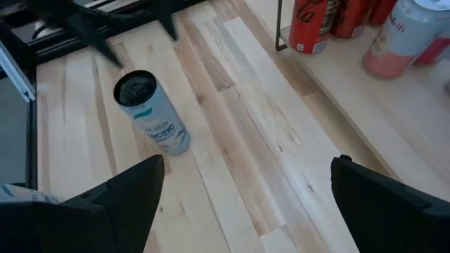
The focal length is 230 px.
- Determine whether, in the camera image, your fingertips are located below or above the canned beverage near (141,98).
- The fingertips appear below the canned beverage near (141,98) in the camera image.
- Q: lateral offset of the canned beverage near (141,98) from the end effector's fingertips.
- From here, 11.9 cm left.
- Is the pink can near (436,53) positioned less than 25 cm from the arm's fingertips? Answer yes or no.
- No.
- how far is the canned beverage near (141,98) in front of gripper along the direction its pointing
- Still 17.9 cm.
